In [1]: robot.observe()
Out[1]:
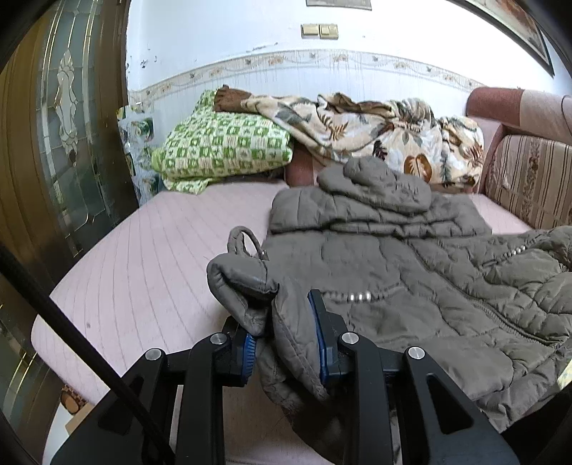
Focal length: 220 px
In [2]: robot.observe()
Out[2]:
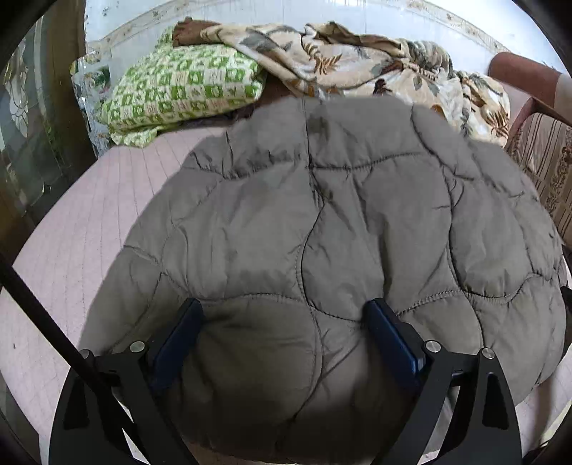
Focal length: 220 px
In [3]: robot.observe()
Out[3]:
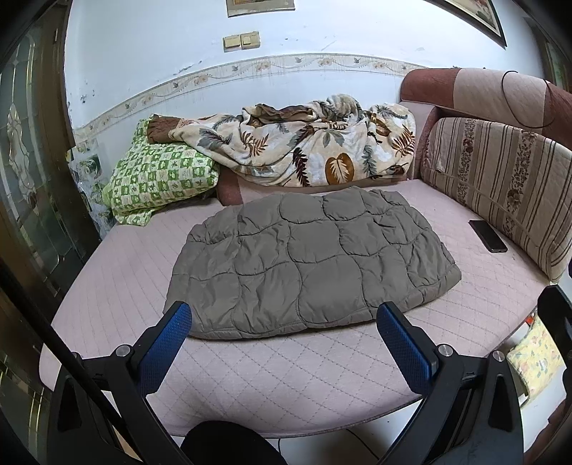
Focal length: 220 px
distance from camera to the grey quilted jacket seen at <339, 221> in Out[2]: 13 cm
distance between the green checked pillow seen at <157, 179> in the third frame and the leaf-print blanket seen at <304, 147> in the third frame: 55 cm
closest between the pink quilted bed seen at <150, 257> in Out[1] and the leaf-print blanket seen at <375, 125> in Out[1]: the pink quilted bed
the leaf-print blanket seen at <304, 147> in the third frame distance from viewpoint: 77 cm
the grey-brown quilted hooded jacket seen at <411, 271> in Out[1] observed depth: 27 cm
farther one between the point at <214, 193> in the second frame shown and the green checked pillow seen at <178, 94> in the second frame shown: the green checked pillow seen at <178, 94> in the second frame shown
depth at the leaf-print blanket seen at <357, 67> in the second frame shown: 42 cm
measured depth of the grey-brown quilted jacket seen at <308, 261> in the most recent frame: 35 cm
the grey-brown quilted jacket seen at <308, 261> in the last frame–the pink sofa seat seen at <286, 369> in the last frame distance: 17 cm
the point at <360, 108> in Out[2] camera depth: 16 cm
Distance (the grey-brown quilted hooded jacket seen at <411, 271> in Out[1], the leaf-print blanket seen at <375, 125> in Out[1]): 63 cm
